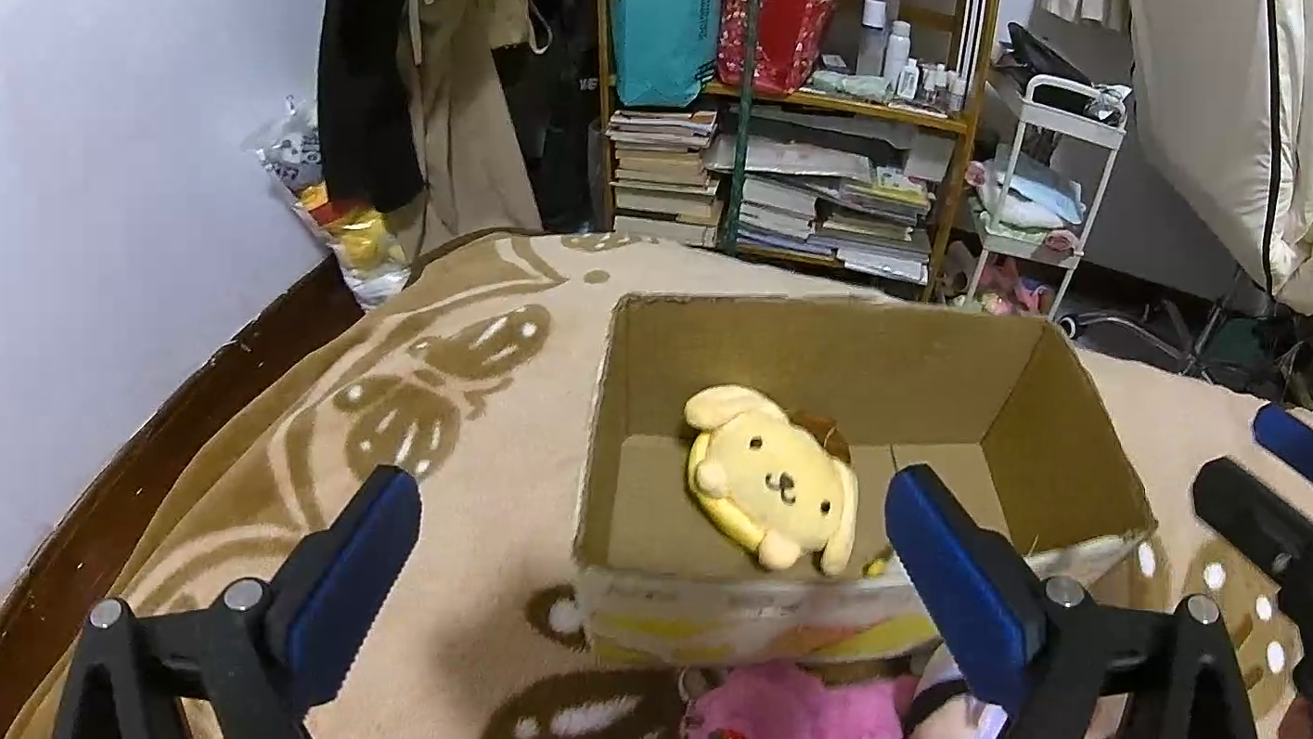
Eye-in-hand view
The yellow plush dog wider than 29 mm?
Answer: yes
In the picture, would the cardboard box at <988, 400> be moved right or left to get to the yellow plush dog?
Answer: left
